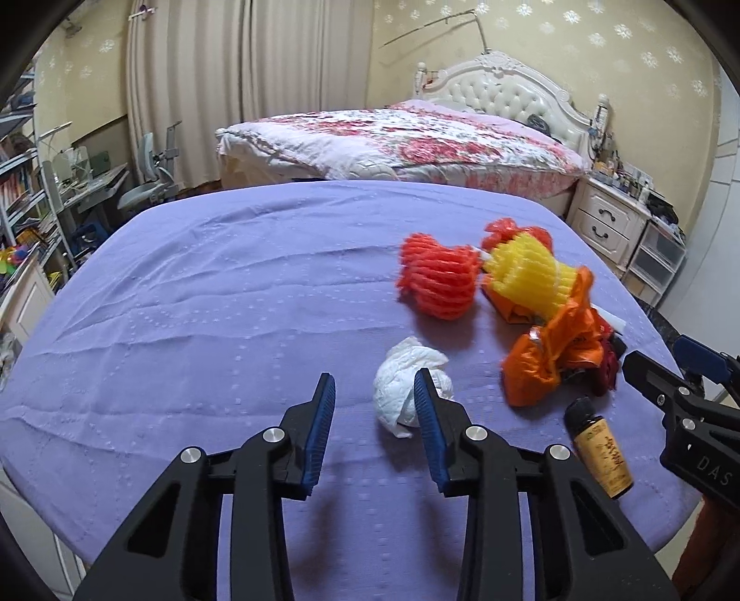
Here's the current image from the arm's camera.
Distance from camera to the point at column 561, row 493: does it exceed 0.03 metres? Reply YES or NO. YES
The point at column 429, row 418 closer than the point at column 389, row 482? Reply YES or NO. YES
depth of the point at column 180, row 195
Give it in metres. 2.055 metres or so.
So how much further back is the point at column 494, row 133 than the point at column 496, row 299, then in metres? Around 1.106 metres, I think.
